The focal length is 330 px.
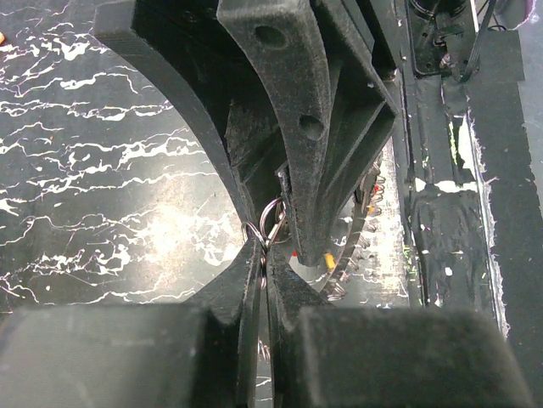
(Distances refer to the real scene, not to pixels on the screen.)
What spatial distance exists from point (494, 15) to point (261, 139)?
1.321 ft

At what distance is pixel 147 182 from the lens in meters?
0.404

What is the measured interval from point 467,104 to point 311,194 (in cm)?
33.7

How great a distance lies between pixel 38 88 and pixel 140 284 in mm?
315

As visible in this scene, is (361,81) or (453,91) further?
(453,91)

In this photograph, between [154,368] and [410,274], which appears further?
[410,274]

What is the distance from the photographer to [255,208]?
0.488 feet

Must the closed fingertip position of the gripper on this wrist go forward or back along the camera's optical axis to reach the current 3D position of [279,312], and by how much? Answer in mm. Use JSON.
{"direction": "back", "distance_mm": 76}

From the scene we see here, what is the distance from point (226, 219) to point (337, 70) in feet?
0.966

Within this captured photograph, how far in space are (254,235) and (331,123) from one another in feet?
0.192

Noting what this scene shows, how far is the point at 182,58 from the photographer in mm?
106

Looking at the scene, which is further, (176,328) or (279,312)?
(279,312)

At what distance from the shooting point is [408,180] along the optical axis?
1.188 ft

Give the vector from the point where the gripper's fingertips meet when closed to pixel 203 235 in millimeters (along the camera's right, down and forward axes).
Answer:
(-69, 15, 231)

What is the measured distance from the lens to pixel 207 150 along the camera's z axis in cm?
14.0

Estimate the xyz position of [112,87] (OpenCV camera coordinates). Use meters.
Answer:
(-0.203, -0.158, 0.439)

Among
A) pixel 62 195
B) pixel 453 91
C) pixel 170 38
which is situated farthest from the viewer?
pixel 62 195

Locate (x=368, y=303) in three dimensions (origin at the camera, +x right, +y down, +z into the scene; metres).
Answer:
(0.106, 0.099, 0.341)

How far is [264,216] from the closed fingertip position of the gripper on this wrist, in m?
0.015

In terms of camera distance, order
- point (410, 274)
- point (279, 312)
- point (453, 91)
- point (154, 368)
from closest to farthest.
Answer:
point (154, 368) → point (279, 312) → point (410, 274) → point (453, 91)

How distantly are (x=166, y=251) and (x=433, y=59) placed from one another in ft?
1.242

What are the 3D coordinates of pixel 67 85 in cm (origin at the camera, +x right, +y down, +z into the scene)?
(-27.1, -16.5, 45.1)

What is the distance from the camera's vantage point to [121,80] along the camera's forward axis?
439mm

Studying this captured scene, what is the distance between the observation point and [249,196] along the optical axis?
14.5cm

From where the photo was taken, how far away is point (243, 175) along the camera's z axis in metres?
0.140

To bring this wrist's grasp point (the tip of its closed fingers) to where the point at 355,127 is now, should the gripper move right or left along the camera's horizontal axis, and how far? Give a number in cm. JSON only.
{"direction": "right", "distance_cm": 3.7}

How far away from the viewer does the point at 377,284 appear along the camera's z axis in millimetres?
343
